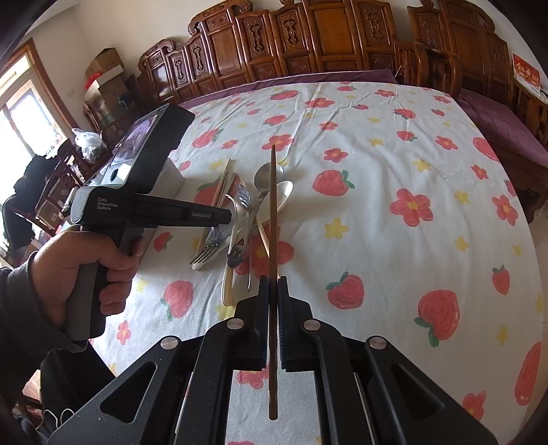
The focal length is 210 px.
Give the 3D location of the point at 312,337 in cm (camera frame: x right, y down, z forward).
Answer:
(1.5, 4.1, 7.3)

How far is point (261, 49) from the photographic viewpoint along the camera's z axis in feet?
3.050

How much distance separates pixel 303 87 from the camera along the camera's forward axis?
1.654 feet

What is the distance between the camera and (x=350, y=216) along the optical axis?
22.4cm

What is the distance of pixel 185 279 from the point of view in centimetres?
23.7

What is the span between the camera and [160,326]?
20.8 centimetres

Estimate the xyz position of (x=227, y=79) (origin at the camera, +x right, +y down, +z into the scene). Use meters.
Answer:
(-0.309, -1.037, 1.149)

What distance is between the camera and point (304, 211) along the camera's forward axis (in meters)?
0.245

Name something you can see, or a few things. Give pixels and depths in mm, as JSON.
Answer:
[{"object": "device screen", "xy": [137, 137], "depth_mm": 135}]

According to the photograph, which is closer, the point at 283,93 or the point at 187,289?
the point at 187,289

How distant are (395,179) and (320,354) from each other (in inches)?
9.75

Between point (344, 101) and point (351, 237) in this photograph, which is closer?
point (351, 237)

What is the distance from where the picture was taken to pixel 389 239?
0.638 feet

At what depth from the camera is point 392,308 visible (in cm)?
15.7

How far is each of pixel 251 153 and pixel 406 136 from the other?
27.5 centimetres

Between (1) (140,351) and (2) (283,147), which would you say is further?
(2) (283,147)

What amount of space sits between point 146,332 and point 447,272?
13.57 inches

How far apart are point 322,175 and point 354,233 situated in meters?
0.101
